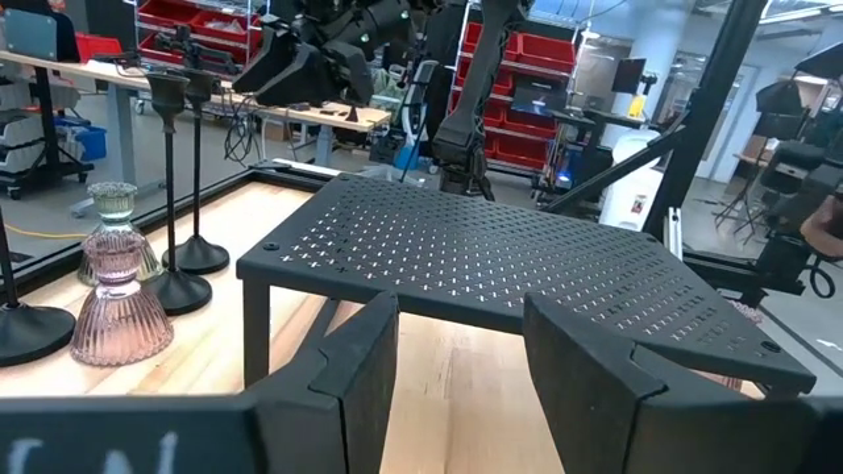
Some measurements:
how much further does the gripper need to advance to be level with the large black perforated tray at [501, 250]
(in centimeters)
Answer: About 19.8 centimeters.
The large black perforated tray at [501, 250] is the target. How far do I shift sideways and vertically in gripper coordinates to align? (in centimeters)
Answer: Right 4.5 centimeters; down 5.9 centimeters.
